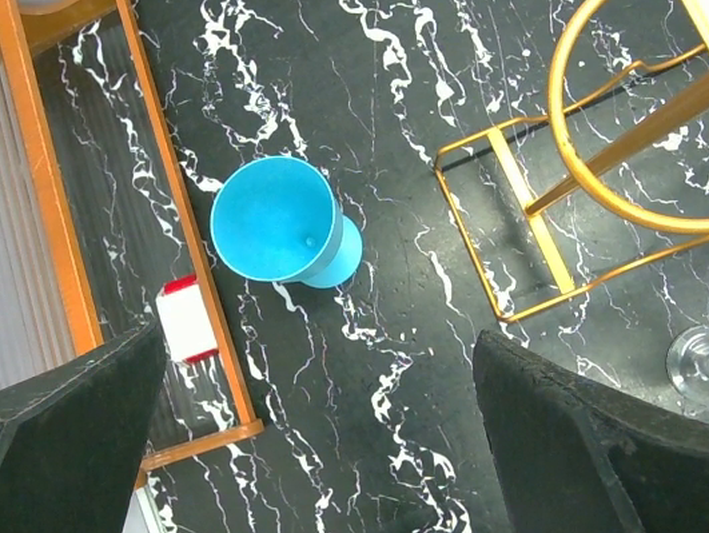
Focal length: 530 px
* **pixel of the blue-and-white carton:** not in the image
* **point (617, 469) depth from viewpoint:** 0.078 metres
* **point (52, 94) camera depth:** 0.558 metres
